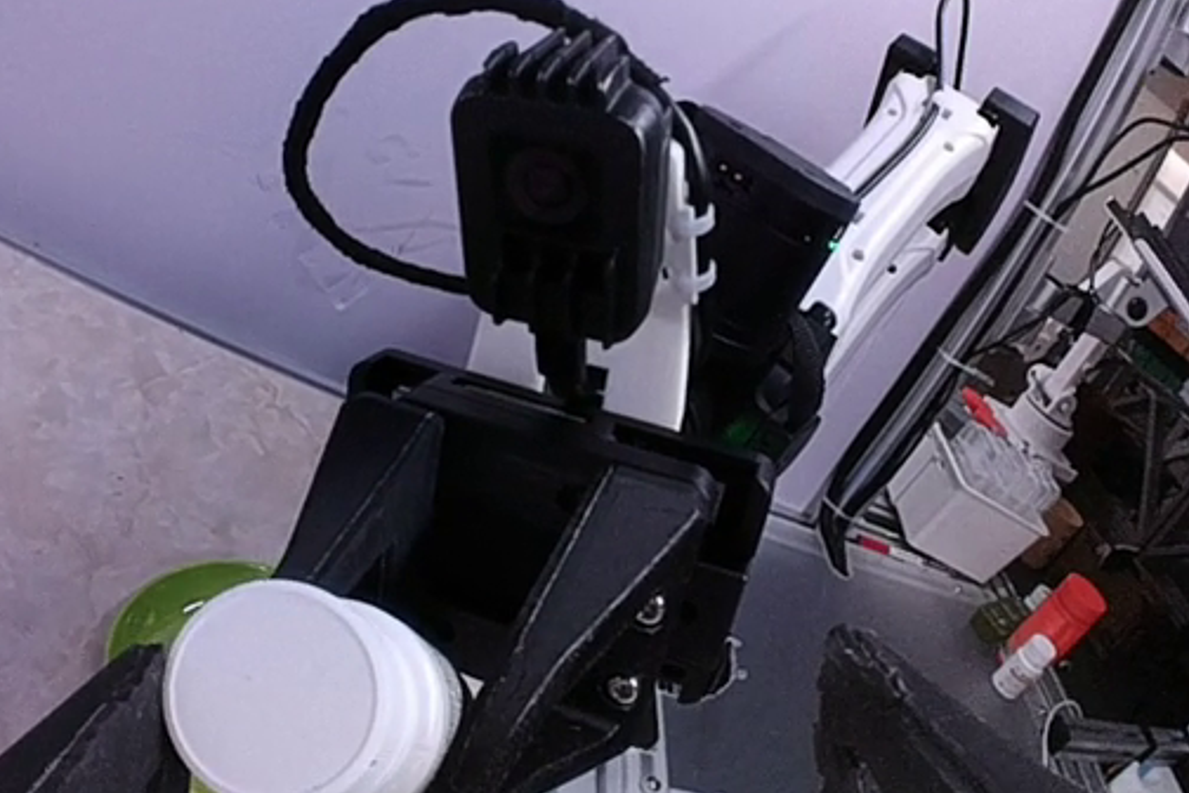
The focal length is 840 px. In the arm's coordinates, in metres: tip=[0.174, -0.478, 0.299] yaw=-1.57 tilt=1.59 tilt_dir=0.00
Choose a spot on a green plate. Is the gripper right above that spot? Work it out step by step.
Green plate: at (185, 584)
Going straight down, the gripper lands at: (444, 763)
Offset right in the picture ~ -0.060 m
Offset up in the picture ~ 0.228 m
Picture right, in the arm's axes = (cos(yaw), sin(yaw)) = (cos(-1.57), sin(-1.57)) = (0.001, -1.000)
Picture up, in the arm's axes = (-sin(yaw), cos(yaw)) = (1.000, 0.001)
Move = offset right * picture right + offset up * picture up = -0.060 * (0.001, -1.000) + 0.228 * (1.000, 0.001) = (0.228, 0.060) m
New position = tip + move = (0.174, -0.478) + (0.228, 0.060) = (0.402, -0.418) m
Distance to move = sqrt(0.228**2 + 0.060**2) = 0.236 m
Lined up (within 0.02 m)? 0.236 >= 0.02, so no
